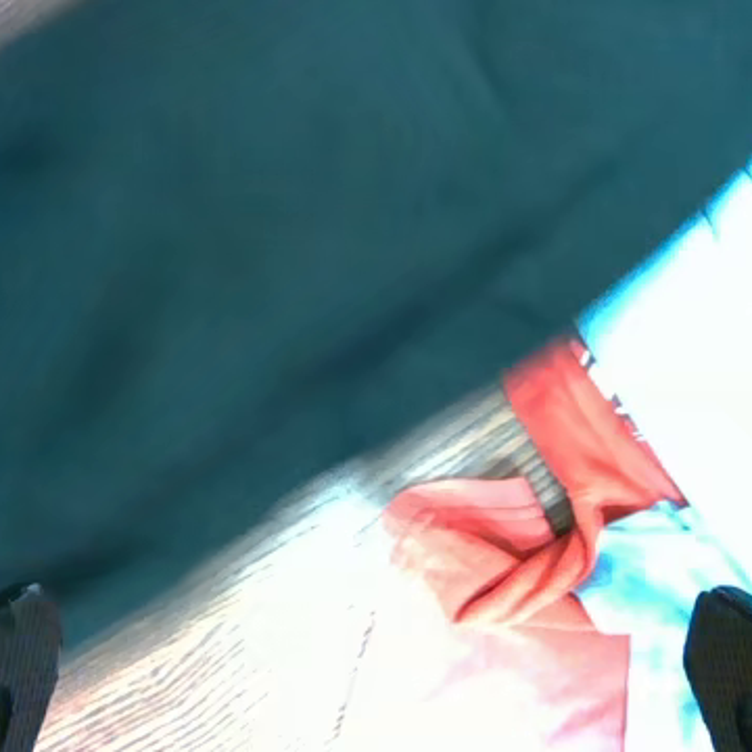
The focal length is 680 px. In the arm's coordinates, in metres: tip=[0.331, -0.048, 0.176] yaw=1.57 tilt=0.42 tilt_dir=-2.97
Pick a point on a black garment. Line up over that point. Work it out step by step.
Black garment: pixel (115, 283)
Going straight down, the gripper lands at: (409, 453)
Error right in the image ≈ -0.126 m
Error up in the image ≈ 0.071 m
Image right, in the arm's axes = (cos(yaw), sin(yaw)) = (cos(1.57), sin(1.57)) = (0.001, 1.000)
Image up, in the arm's axes = (-sin(yaw), cos(yaw)) = (-1.000, 0.001)
Move = error right × image right + error up × image up = -0.126 × (0.001, 1.000) + 0.071 × (-1.000, 0.001) = (-0.071, -0.126) m
Goal = tip + move = (0.331, -0.048) + (-0.071, -0.126) = (0.260, -0.174) m
Length of the move = √((-0.071)² + (-0.126)²) = 0.145 m
Lined up already (within 0.02 m)? 0.145 ≥ 0.02, so no
